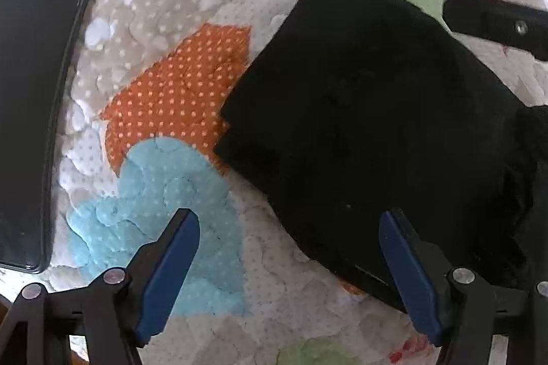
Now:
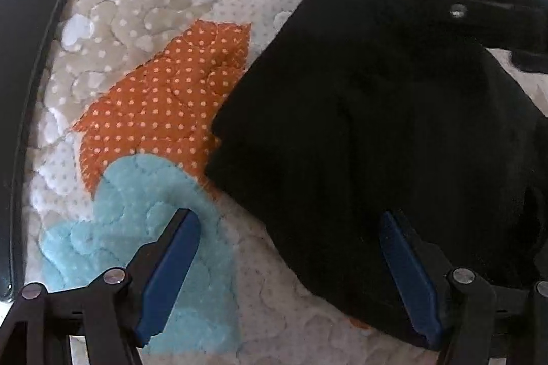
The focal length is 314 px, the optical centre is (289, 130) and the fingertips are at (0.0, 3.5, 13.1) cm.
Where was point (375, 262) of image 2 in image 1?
[362, 230]
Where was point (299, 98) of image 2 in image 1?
[294, 89]
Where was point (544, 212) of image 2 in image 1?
[523, 192]
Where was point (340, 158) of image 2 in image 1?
[329, 139]
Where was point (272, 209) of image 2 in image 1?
[273, 185]
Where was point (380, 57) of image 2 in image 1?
[363, 54]
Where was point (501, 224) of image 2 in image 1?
[480, 202]
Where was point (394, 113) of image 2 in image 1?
[376, 102]
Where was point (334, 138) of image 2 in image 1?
[324, 122]
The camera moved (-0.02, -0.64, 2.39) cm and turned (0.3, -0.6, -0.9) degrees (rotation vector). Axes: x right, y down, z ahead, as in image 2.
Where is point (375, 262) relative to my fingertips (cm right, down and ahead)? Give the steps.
Match in image 1: (362, 230)
Lens distortion: too large to triangulate
Depth ≈ 12.6 cm
Right of the camera ≈ 3.8 cm
Down from the camera ≈ 5.8 cm
Offset = (right, down, depth) − fingertips = (3.8, 5.8, 12.6) − (0.0, 3.5, 13.1) = (3.8, 2.3, -0.5) cm
If I closed now, would that point be between the fingertips? no
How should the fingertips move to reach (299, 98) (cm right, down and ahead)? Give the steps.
Match in image 1: (294, 89)
Lens distortion: small
With the camera's turn undone = (294, 89) rotated by (-0.3, 0.6, 0.9) degrees = (298, 91)
Parallax in y = 91 − 98 = -7 px, too small to triangulate
Depth ≈ 12.6 cm
Right of the camera = (x − centre x) × depth ÷ focal length = (299 − 289) × 12.6 ÷ 314 = 0.4 cm
Down from the camera = (y − centre y) × depth ÷ focal length = (98 − 130) × 12.6 ÷ 314 = -1.3 cm
Offset = (right, down, depth) − fingertips = (0.4, -1.3, 12.6) − (0.0, 3.5, 13.1) = (0.4, -4.8, -0.5) cm
If I closed now, would that point be between the fingertips? no
